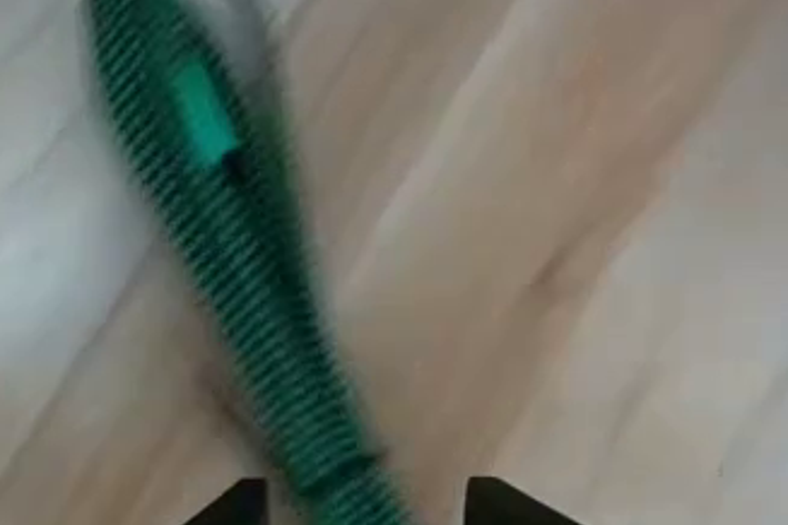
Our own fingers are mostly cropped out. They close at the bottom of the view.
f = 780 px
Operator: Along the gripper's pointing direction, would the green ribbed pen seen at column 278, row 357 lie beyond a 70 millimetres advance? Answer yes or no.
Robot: no
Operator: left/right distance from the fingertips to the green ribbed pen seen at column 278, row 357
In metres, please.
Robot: left: 0.015
